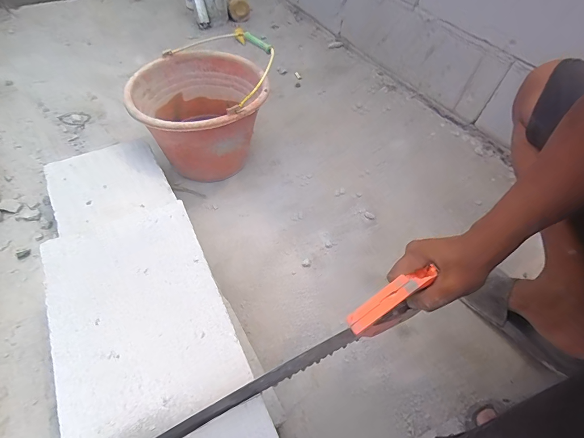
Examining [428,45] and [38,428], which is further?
[428,45]

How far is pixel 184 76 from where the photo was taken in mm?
747

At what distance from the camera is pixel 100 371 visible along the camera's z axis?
361 mm

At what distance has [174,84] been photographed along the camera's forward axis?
74.7 centimetres

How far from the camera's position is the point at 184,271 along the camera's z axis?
0.442 metres

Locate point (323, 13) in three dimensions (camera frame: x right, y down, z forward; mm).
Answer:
(119, -780, 1233)

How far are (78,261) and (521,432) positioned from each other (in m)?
0.509

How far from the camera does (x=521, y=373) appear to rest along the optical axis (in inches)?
22.27

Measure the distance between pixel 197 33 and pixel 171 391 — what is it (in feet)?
4.088

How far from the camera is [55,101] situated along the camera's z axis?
2.904ft

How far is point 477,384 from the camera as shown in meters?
0.549

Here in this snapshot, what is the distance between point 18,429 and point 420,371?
602 millimetres

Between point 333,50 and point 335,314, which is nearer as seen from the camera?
point 335,314

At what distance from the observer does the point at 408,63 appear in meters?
1.046

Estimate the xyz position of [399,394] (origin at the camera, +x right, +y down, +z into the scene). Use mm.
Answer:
(169, 276, 528)

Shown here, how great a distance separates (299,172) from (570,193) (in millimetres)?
554

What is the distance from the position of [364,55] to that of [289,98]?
15.43 inches

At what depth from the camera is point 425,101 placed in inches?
41.48

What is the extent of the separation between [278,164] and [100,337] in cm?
55.0

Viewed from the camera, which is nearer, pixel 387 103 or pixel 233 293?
pixel 233 293

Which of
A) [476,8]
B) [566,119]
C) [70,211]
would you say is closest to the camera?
[566,119]

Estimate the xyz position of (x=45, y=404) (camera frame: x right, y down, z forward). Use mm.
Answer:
(-358, 268, 467)

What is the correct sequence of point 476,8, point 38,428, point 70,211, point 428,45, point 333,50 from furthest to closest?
point 333,50, point 428,45, point 476,8, point 70,211, point 38,428
